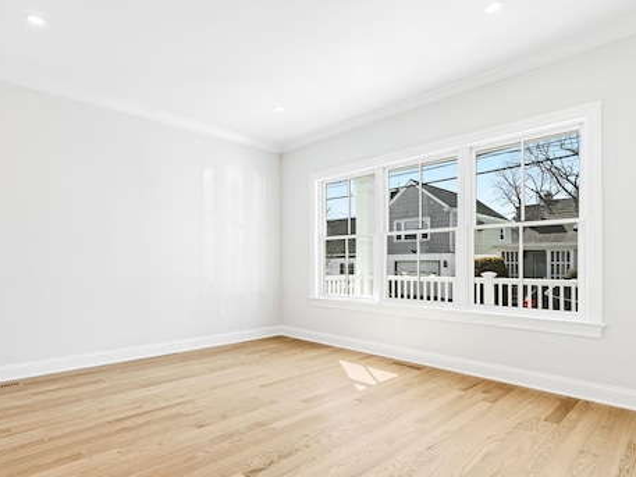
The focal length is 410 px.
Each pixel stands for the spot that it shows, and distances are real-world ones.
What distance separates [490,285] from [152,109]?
390 cm

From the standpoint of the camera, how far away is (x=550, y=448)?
7.73 feet

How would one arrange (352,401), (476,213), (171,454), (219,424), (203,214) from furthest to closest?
(203,214)
(476,213)
(352,401)
(219,424)
(171,454)

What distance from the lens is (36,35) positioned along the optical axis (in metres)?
2.98

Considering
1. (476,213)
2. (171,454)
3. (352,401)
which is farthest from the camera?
(476,213)

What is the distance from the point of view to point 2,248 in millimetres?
3375

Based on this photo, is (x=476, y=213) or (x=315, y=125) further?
(x=315, y=125)

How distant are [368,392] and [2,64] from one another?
414 centimetres

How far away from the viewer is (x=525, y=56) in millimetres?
3616

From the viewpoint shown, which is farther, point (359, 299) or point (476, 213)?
point (359, 299)

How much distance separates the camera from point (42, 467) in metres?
1.91

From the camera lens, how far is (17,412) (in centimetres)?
263

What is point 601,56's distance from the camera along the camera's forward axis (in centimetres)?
334

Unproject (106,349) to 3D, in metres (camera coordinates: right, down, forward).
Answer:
(-2.19, 1.15, 3.98)

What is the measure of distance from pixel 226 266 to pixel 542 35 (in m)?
3.88

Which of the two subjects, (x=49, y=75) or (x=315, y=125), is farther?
(x=315, y=125)

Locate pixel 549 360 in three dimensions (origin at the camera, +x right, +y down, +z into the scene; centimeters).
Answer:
(185, 100, 342)

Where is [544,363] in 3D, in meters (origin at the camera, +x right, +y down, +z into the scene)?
(1.83, 1.03, 3.44)

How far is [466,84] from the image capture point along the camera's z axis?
4006 millimetres

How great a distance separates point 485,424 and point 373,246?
2.55 m

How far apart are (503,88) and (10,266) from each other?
4655 millimetres

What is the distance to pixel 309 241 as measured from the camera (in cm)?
552

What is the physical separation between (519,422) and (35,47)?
448 centimetres
